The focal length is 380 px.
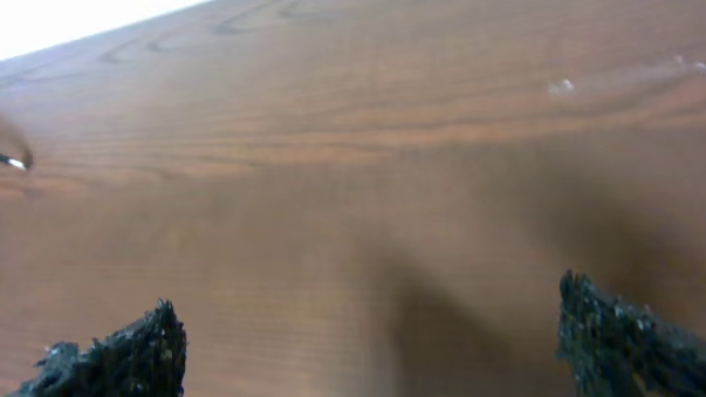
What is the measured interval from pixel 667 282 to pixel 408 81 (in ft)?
0.685

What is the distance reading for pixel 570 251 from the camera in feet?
0.592

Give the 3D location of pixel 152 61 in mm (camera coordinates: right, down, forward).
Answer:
(-254, -174, 479)

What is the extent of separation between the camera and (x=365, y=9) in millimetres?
390

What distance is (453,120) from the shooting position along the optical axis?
0.256 m

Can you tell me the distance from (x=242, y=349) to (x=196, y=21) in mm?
475

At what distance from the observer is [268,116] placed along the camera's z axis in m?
0.326

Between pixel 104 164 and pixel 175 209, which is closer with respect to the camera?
pixel 175 209

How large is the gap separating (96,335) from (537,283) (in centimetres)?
26.0

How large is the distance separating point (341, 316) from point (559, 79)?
20.8 centimetres

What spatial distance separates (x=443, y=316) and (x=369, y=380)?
45mm

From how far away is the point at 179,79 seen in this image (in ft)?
1.395

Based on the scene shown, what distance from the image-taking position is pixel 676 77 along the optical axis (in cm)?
22.0

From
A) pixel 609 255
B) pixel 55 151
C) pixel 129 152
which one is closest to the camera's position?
pixel 609 255

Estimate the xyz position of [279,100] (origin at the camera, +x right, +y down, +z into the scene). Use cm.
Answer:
(-6.5, -8.7, 33.7)

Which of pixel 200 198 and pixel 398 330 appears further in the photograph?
pixel 200 198

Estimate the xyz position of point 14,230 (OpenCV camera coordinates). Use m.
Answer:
(-0.304, 0.028, 0.342)

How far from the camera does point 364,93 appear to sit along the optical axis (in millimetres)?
305

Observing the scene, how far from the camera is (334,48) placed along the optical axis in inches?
14.22

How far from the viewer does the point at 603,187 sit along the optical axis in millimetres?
194

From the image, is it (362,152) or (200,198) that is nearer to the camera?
(362,152)

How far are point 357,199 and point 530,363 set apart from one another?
0.421ft

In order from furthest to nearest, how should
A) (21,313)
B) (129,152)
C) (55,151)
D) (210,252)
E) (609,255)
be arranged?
(55,151) → (129,152) → (21,313) → (210,252) → (609,255)
